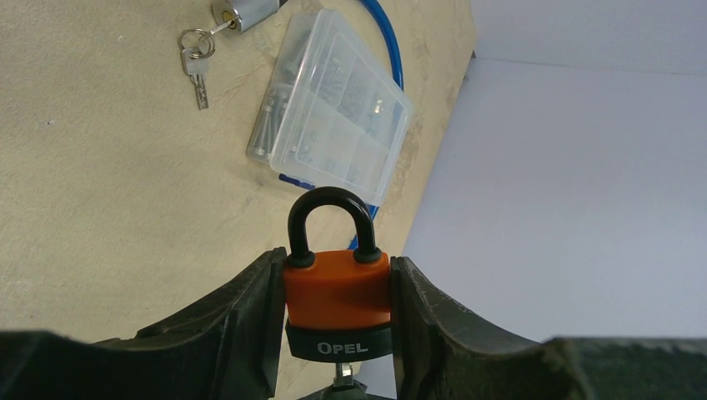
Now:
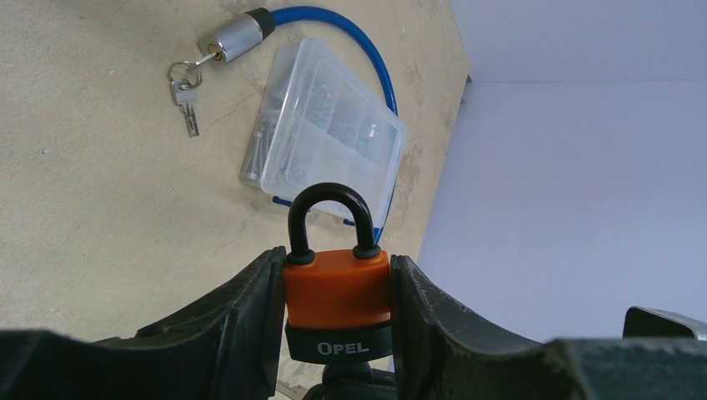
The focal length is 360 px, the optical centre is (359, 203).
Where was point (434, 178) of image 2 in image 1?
[431, 155]
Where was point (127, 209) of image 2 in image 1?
[134, 183]
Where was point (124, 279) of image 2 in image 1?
[130, 254]
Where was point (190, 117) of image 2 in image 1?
[200, 89]
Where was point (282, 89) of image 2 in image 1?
[294, 62]
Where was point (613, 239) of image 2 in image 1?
[598, 228]
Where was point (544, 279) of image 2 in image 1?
[529, 261]
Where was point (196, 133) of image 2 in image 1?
[205, 106]
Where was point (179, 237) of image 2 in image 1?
[185, 212]
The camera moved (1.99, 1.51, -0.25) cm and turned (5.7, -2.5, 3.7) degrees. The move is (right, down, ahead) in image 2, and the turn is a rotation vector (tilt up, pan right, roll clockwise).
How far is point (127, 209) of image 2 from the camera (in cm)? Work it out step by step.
In image 1: (134, 183)
Lens distortion: small
Corrected for the turn = (134, 183) rotated by (-5.7, 2.5, -3.7) degrees = (155, 233)
Disparity in x = 155 − 127 = 28 px
Pixels from centre = 155 − 359 = -204 px
Depth = (focal length × move right − pixels from centre × move ahead) / disparity = (360 × 1.99 − (-204) × (-0.25)) / 28 = (716.4 − 51) / 28 = 665.4 / 28 = 23.8 cm
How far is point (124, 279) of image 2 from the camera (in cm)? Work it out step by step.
In image 1: (130, 254)
Lens distortion: small
Corrected for the turn = (130, 254) rotated by (-5.7, 2.5, -3.7) degrees = (152, 304)
Disparity in x = 152 − 124 = 28 px
Pixels from centre = 152 − 359 = -207 px
Depth = (focal length × move right − pixels from centre × move ahead) / disparity = (360 × 1.99 − (-207) × (-0.25)) / 28 = (716.4 − 51.75) / 28 = 664.65 / 28 = 23.7 cm
